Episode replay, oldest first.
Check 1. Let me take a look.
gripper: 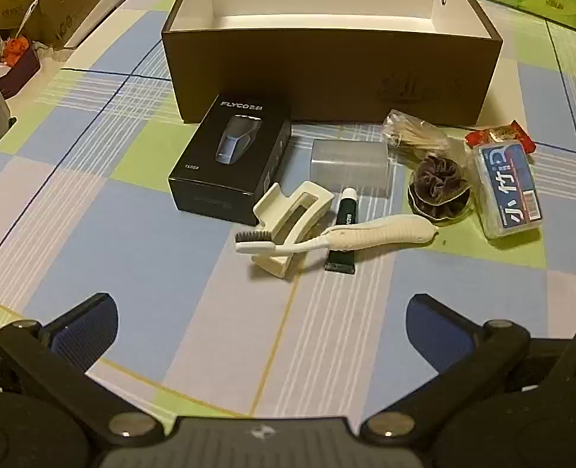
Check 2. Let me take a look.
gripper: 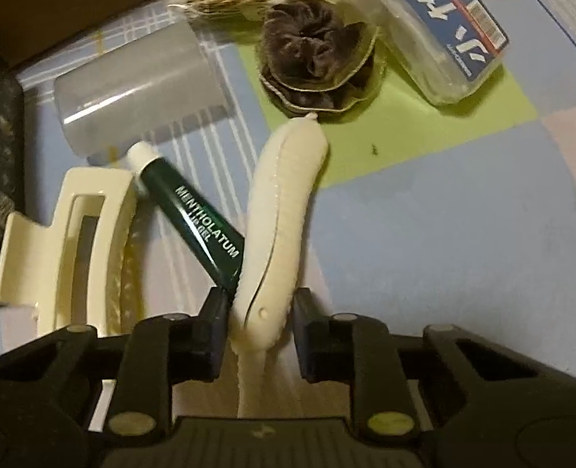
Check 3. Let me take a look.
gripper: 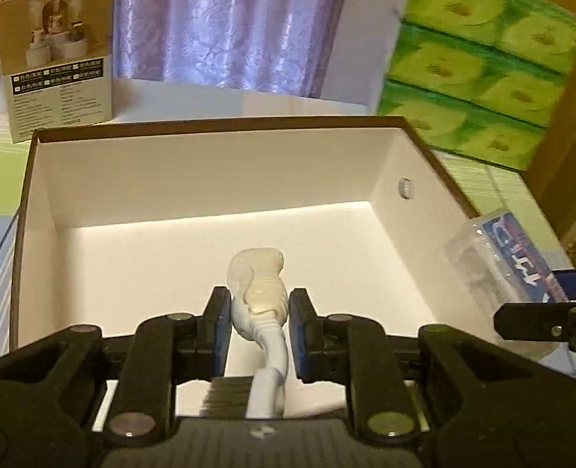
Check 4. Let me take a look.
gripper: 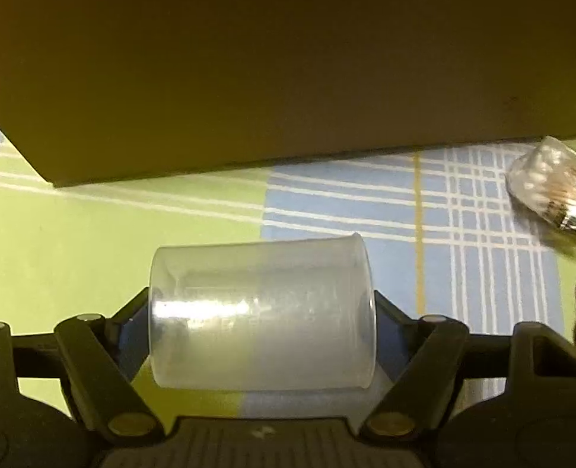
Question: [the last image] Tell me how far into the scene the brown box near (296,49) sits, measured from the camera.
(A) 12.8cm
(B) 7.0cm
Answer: A

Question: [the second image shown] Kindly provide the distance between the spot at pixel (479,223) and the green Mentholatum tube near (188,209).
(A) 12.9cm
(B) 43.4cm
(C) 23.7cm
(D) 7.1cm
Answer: A

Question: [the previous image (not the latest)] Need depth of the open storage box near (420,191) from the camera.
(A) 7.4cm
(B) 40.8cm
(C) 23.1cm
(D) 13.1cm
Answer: B

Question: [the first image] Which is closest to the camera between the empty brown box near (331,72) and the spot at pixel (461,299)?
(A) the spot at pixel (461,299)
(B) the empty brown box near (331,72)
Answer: A

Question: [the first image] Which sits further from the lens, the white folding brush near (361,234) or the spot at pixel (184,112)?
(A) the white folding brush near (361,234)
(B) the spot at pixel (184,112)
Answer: B

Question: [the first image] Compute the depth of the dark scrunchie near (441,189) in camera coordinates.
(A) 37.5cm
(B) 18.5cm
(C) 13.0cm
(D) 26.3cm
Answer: A

